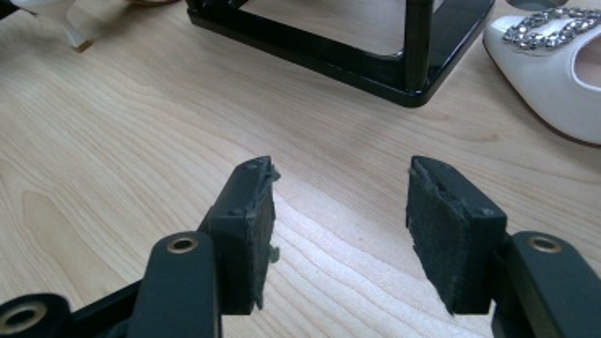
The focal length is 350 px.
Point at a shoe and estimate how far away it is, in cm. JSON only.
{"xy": [570, 75], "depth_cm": 19.4}
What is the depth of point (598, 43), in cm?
21.6
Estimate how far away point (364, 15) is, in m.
0.325
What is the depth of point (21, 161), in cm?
29.3
